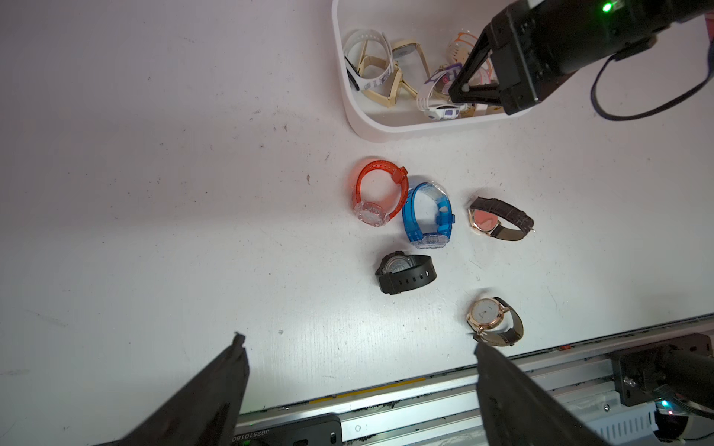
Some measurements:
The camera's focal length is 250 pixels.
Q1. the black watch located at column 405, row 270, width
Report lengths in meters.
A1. 0.06

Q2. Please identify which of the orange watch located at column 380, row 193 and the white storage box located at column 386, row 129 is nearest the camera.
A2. white storage box

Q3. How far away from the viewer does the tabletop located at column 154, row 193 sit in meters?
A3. 0.26

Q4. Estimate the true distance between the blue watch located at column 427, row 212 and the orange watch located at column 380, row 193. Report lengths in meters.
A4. 0.07

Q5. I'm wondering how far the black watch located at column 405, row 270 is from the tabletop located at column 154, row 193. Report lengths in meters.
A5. 0.27

